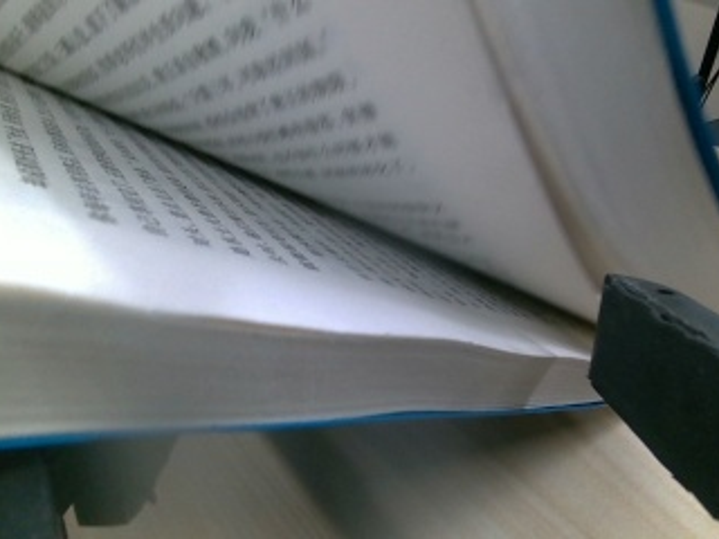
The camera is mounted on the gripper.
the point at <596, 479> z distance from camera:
0.172 metres
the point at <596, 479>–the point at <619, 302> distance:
0.118 metres
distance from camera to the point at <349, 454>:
0.166 metres
